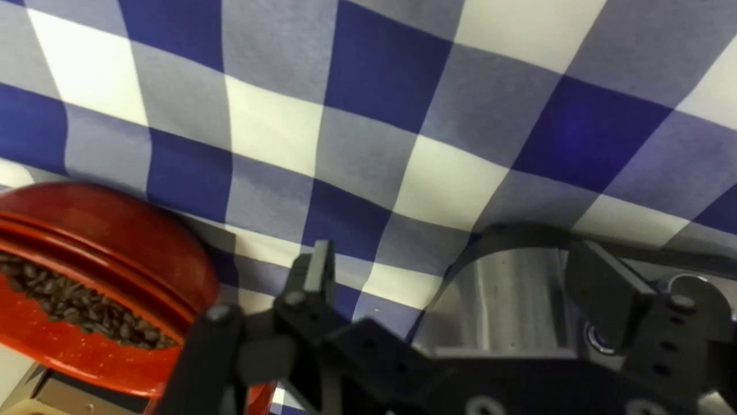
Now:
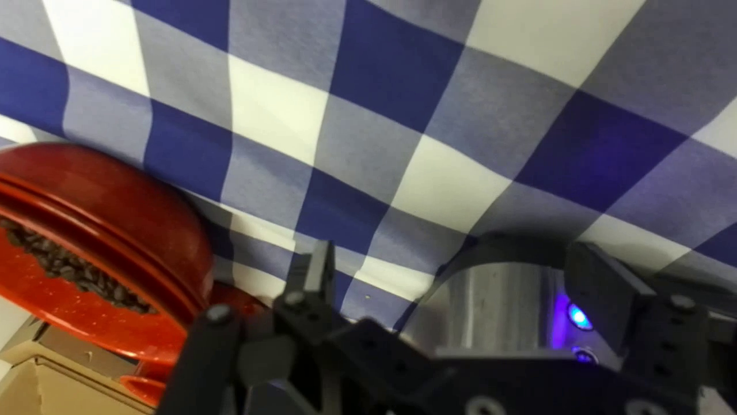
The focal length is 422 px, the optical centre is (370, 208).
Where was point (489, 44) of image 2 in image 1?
[475, 39]
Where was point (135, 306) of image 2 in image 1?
[142, 342]
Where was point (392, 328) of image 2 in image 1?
[403, 338]
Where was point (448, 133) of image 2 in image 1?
[443, 129]
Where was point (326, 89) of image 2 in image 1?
[320, 101]
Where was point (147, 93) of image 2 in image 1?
[145, 122]
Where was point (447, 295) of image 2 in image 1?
[456, 293]
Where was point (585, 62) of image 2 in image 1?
[567, 47]
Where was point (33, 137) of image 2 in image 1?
[31, 180]
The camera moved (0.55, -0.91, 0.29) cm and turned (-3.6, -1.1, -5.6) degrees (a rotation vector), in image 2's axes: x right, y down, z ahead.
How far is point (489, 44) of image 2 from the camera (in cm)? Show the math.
In image 1: (475, 39)
Lens distortion: small
With the camera's turn undone = (475, 39) rotated by (3.6, 1.1, 5.6) degrees = (504, 18)
Shift in y = 18 − 44 = -26 px
Pixels from centre = 18 − 208 = -190 px
Depth = (focal length × move down − pixels from centre × move ahead) / shift = (422 × (-0.91) − (-190) × 0.29) / (-26) = (-384.02 − (-55.1)) / (-26) = -328.92 / (-26) = 12.7 cm
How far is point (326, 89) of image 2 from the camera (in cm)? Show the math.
In image 1: (320, 101)
Lens distortion: small
With the camera's turn undone = (320, 101) rotated by (3.6, 1.1, 5.6) degrees = (339, 68)
Shift in y = 68 − 89 = -21 px
Pixels from centre = 68 − 208 = -140 px
Depth = (focal length × move down − pixels from centre × move ahead) / shift = (422 × (-0.91) − (-140) × 0.29) / (-21) = (-384.02 − (-40.6)) / (-21) = -343.42 / (-21) = 16.4 cm
